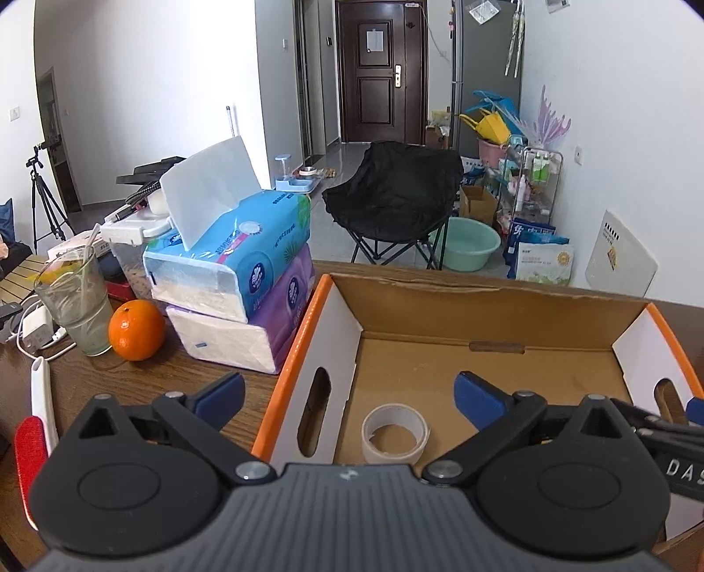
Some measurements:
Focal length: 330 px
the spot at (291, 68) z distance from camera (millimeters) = 2494
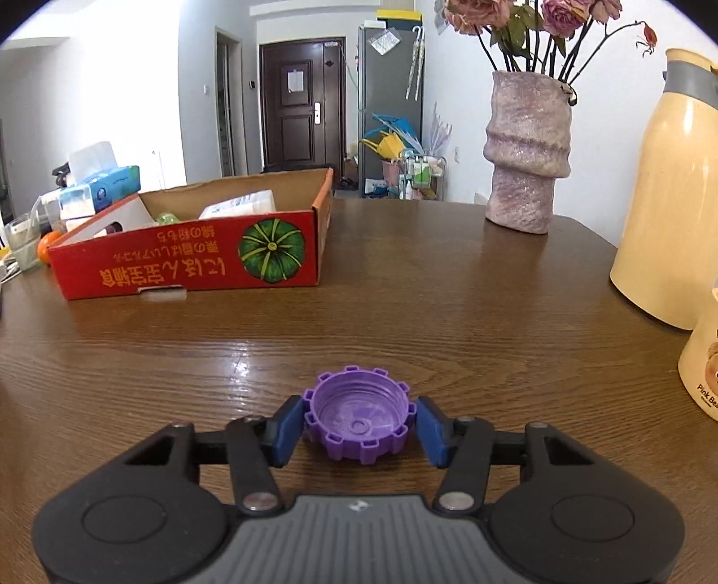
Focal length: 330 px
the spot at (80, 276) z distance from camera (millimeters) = 269
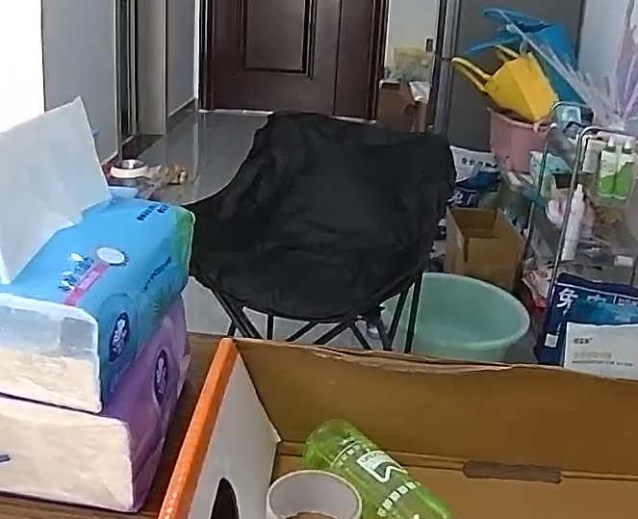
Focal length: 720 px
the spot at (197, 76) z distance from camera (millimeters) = 4579
